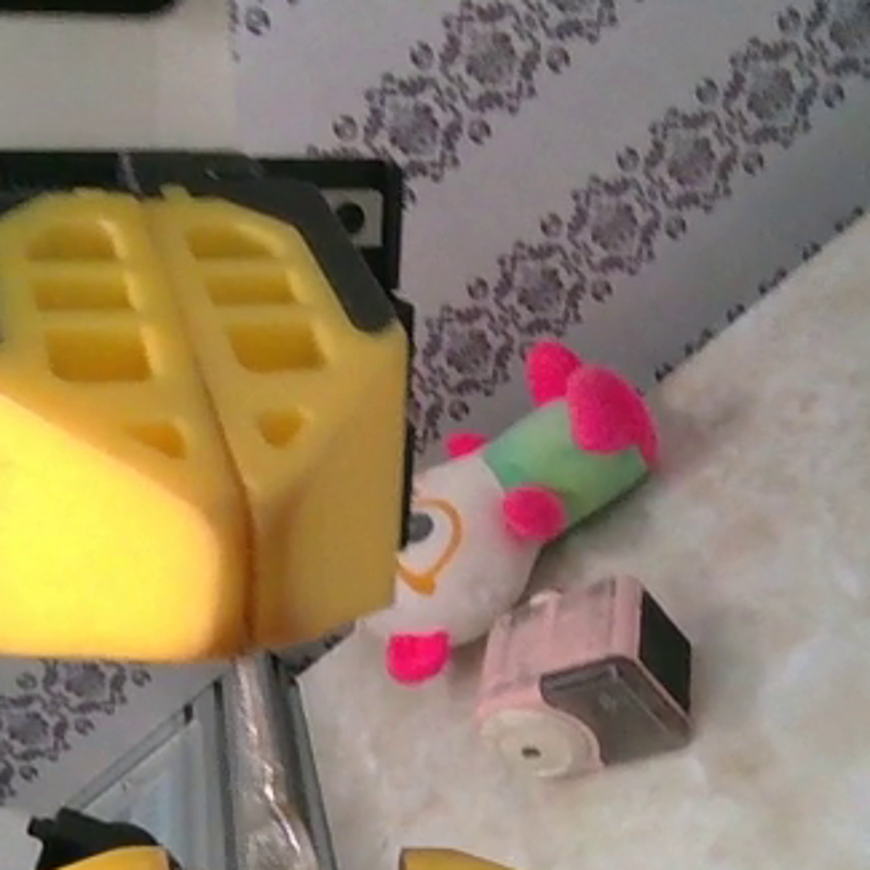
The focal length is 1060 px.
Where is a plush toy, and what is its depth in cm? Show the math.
Pixel: (483, 507)
Edge pixels: (372, 629), (622, 380)
Size in the image = √((622 - 372)² + (629 - 380)²) = 353 px
Physical size ≈ 18.4 cm
Distance = focal length · physical size / size in the image = 1060 · 18.4 / 353 = 55.3 cm
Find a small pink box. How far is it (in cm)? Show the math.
Pixel: (584, 673)
Edge pixels: (476, 699), (692, 657)
Size in the image = √((692 - 476)² + (699 - 657)²) = 220 px
Physical size ≈ 9.4 cm
Distance = focal length · physical size / size in the image = 1060 · 9.4 / 220 = 45.3 cm
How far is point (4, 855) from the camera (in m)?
0.415
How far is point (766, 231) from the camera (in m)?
0.676
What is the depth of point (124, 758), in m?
0.780
